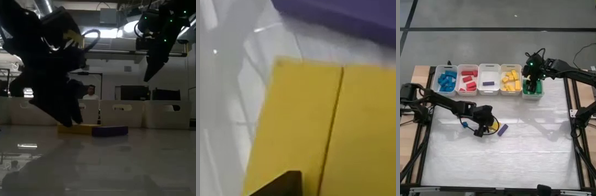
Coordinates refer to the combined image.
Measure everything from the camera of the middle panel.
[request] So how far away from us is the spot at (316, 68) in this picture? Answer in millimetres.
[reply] It's 123 millimetres away.
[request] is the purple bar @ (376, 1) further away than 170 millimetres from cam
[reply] nope
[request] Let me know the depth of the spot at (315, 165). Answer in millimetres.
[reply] Roughly 112 millimetres.
